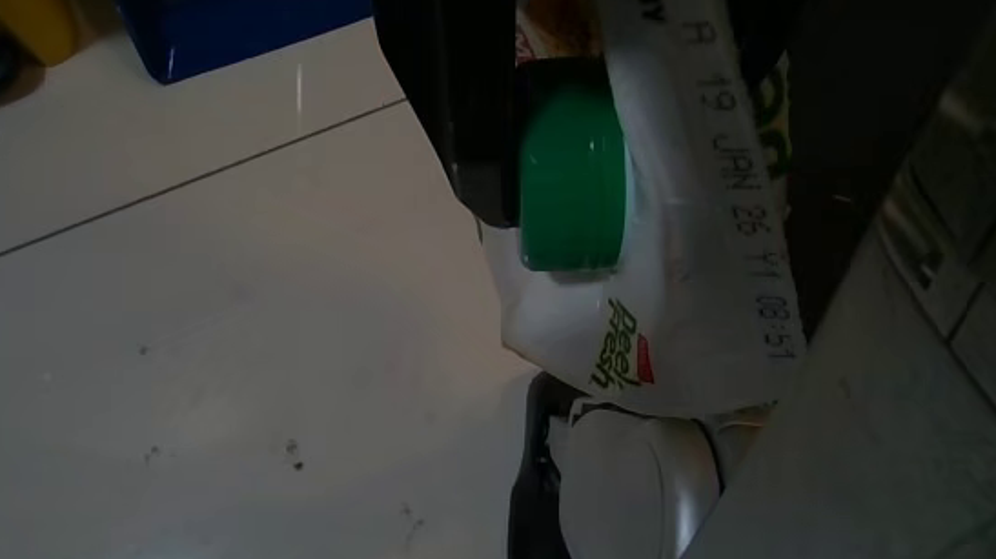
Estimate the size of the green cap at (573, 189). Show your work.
Physical size ~ 2.3 cm
Edges: (573, 84), (573, 270)
Size in the image = 270 - 84 = 186 px
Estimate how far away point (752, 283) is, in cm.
8.3
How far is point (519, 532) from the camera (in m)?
0.544
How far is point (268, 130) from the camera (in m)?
0.605
